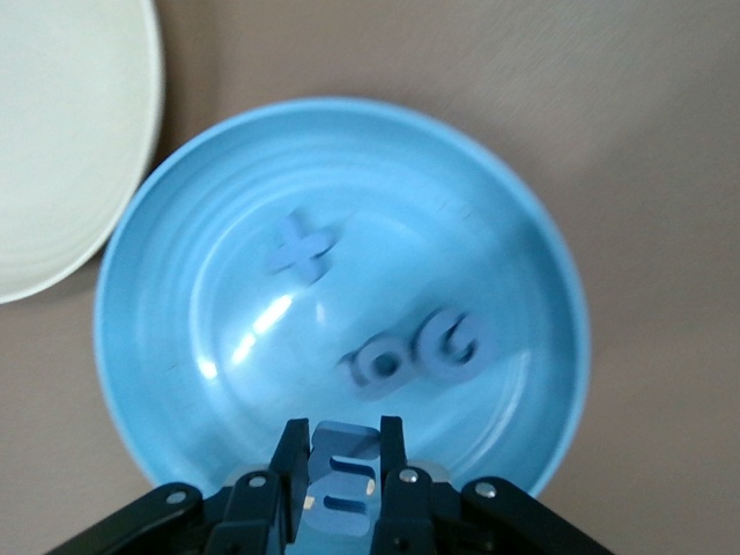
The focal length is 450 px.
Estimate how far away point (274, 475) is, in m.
0.118
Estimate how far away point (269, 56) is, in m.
0.185
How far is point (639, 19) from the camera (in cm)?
16.6
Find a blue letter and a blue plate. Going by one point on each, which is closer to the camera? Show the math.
Blue letter: at (345, 479), depth ~ 14.9 cm
Blue plate: at (232, 231), depth ~ 19.5 cm
Comparison: 14.9 < 19.5
Answer: blue letter
